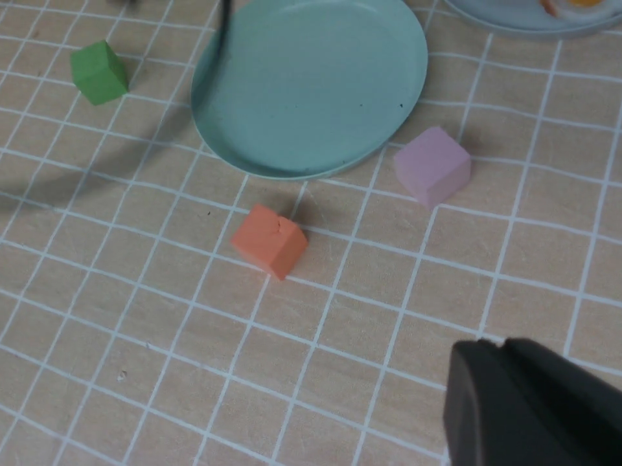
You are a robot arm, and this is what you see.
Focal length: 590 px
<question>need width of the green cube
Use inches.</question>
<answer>~1.8 in.</answer>
